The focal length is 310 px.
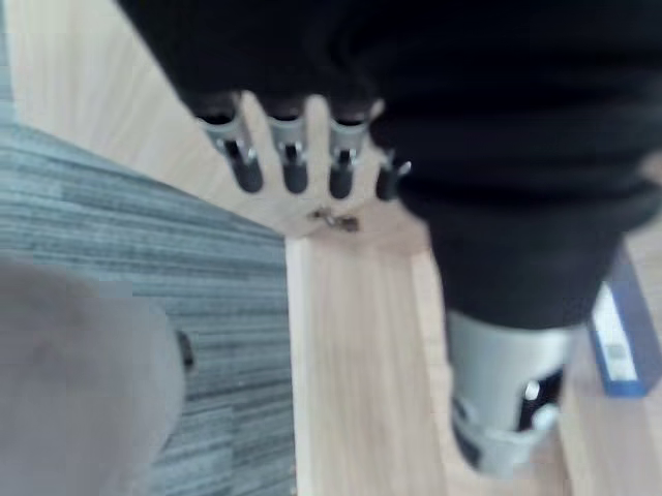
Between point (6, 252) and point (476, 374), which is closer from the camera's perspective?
point (476, 374)

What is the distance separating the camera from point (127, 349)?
9.1cm

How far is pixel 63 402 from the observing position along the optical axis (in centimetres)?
7.2

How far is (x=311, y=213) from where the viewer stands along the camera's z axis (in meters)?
0.509

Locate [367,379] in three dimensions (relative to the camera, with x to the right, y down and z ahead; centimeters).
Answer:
(5.9, 25.1, 61.9)

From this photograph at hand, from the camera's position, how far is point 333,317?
0.606 meters

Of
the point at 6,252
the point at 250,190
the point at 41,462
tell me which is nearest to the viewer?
the point at 41,462

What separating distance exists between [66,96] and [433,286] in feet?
2.321

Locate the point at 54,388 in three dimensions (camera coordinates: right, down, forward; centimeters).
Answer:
(-6.5, 3.1, 7.1)

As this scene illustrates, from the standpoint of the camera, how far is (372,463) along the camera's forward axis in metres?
0.574

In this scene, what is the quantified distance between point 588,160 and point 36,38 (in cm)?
40.1

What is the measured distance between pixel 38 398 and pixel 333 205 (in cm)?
42.8

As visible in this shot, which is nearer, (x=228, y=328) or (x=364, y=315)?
(x=228, y=328)

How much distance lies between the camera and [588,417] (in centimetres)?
30.3

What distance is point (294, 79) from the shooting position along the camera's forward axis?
0.202ft

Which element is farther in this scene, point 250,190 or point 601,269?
point 250,190

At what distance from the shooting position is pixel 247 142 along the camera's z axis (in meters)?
0.132

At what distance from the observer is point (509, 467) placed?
0.074 metres

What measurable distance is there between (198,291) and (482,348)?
519 mm

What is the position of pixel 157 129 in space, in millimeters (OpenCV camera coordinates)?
(-205, -141, 356)

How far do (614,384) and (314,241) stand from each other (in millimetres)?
484

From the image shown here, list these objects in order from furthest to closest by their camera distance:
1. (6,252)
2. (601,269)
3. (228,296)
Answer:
(228,296) → (6,252) → (601,269)

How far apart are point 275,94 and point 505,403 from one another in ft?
0.258
